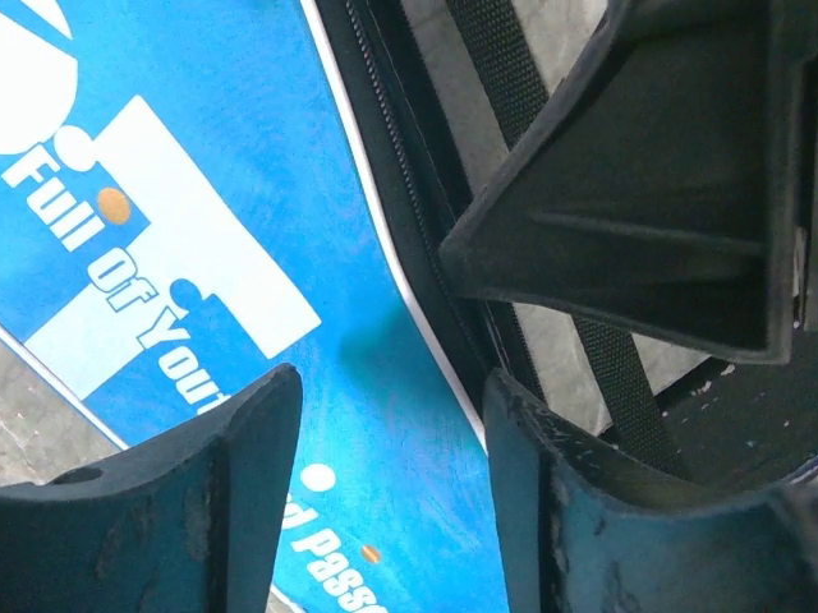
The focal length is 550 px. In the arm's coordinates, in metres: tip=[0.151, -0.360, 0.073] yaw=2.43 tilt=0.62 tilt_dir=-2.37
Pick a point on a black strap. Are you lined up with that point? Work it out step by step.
Black strap: at (488, 24)
Going straight down, the gripper lands at: (389, 325)
Error right in the image ≈ 0.033 m
Error up in the image ≈ 0.098 m
Image right, in the arm's axes = (cos(yaw), sin(yaw)) = (cos(2.43), sin(2.43)) = (-0.757, 0.653)
Image up, in the arm's axes = (-sin(yaw), cos(yaw)) = (-0.653, -0.757)
Move = error right × image right + error up × image up = 0.033 × (-0.757, 0.653) + 0.098 × (-0.653, -0.757) = (-0.089, -0.053) m
Target = tip + move = (0.151, -0.360) + (-0.089, -0.053) = (0.062, -0.413) m
Length of the move = √((-0.089)² + (-0.053)²) = 0.104 m
Lined up (within 0.02 m)? 0.104 ≥ 0.02, so no
